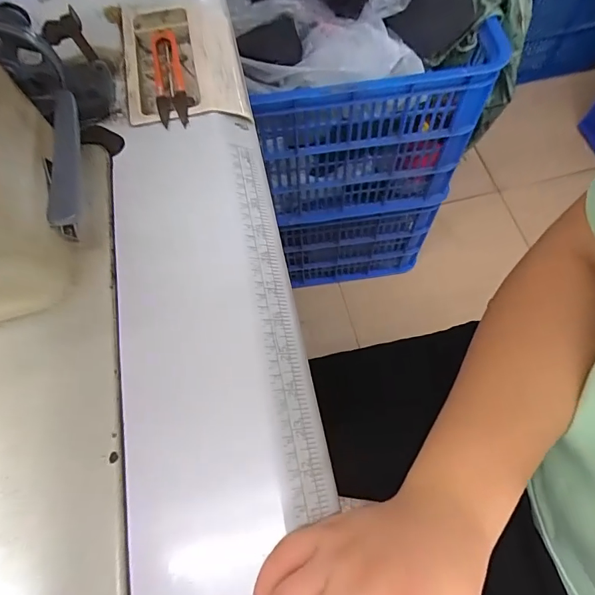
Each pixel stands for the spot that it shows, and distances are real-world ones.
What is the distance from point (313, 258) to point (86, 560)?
0.775 m

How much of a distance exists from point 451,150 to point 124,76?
1.685 ft

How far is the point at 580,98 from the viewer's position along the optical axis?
1.324 metres

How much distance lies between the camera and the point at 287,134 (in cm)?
64.4

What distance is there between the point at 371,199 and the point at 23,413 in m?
0.668

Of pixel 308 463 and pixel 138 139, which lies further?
pixel 138 139

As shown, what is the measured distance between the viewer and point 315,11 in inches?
22.72

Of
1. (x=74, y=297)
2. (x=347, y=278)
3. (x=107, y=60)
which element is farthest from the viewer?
(x=347, y=278)

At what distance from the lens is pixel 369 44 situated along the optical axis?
56.3cm

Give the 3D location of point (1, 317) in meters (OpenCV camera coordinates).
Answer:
(-0.206, 0.014, 0.306)

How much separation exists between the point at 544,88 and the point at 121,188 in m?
1.362

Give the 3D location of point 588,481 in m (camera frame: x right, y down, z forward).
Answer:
(0.185, 0.117, 0.280)

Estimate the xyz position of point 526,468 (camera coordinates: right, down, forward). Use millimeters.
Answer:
(137, 102, 263)

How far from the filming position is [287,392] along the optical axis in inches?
11.56

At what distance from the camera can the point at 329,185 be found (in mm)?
739

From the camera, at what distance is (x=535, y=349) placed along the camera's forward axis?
0.274 meters

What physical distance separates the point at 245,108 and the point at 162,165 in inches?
3.71

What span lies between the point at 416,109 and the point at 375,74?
3.72 inches

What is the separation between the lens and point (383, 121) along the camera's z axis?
25.44 inches

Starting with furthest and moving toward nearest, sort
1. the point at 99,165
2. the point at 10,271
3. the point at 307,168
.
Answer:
the point at 307,168, the point at 99,165, the point at 10,271

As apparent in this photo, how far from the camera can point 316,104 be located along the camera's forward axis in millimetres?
585

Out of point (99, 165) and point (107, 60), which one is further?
point (107, 60)

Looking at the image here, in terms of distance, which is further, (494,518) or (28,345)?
(28,345)
